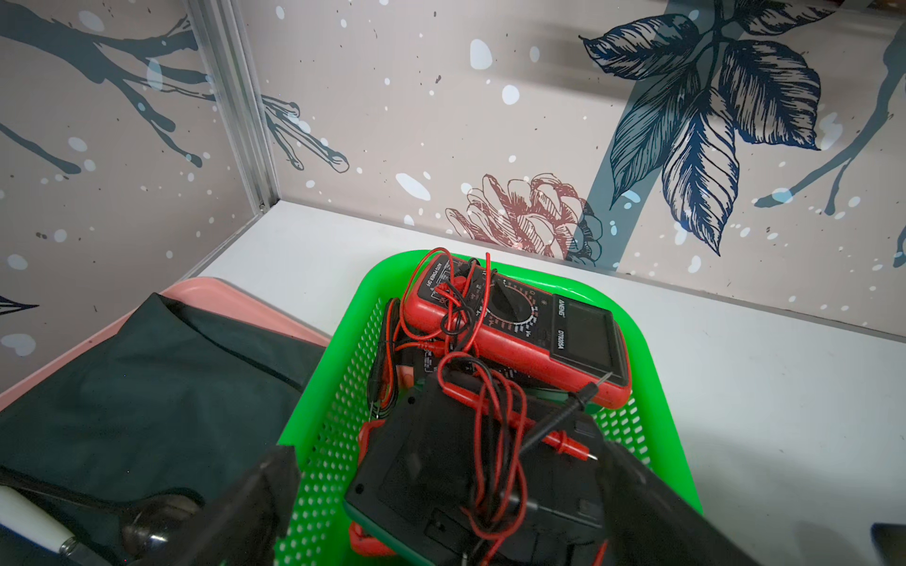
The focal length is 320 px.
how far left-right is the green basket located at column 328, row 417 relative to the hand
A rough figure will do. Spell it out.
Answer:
Left: eight centimetres
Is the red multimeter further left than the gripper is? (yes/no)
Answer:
No
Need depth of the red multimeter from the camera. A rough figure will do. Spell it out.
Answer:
Twenty-six centimetres
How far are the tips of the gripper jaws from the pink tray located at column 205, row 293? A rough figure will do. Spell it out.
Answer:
Forty-one centimetres
